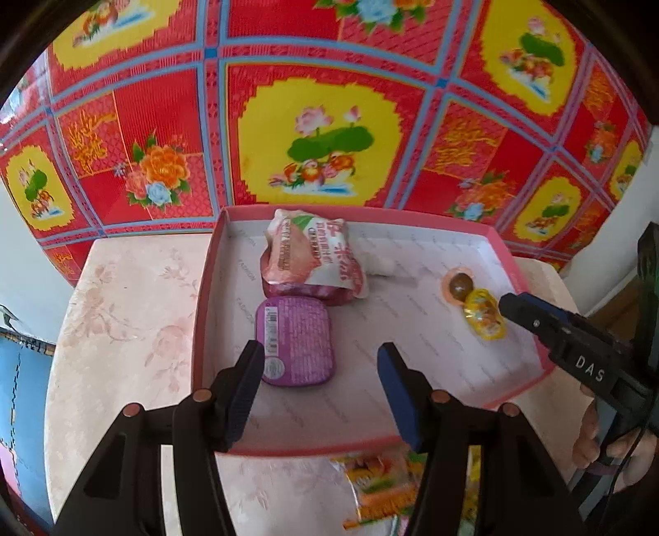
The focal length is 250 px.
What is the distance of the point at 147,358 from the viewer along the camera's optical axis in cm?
13.9

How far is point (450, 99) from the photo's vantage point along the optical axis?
12.5 cm

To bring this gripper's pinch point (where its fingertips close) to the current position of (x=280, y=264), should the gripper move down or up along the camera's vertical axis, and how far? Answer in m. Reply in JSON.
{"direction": "up", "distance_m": 0.045}

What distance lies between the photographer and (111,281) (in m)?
0.164

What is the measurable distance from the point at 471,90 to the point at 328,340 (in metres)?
0.203

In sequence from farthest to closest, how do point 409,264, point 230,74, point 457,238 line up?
point 457,238 > point 409,264 > point 230,74

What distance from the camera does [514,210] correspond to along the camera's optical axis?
0.692 feet

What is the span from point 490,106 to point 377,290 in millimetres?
179

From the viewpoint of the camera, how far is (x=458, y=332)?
0.607 feet

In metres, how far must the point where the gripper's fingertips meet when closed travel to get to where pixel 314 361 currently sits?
0.016

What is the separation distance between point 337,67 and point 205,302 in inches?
6.57

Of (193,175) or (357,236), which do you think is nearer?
(193,175)

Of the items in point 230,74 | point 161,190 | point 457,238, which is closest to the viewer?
point 230,74

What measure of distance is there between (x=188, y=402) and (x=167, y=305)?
0.122 m

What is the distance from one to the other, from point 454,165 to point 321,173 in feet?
0.372

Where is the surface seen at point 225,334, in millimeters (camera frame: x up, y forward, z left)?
(-36, 159, 62)

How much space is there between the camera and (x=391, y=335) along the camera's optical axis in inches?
6.92

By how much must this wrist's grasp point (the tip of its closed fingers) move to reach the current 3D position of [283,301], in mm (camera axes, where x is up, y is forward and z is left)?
(21, 29, 22)

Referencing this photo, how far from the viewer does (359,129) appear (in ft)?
0.490

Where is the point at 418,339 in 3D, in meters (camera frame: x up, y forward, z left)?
(-0.045, 0.177, -0.075)

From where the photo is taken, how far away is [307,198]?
19.7 cm

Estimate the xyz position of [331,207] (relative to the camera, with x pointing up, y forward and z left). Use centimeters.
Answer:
(6.0, 20.1, -1.1)

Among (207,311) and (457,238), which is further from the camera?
(457,238)

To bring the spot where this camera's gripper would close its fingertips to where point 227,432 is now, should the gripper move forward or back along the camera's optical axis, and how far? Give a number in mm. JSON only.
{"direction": "back", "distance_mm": 66}

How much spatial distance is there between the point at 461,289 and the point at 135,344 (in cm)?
26.7

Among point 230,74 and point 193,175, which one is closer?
point 230,74

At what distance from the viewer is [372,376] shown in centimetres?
15.7
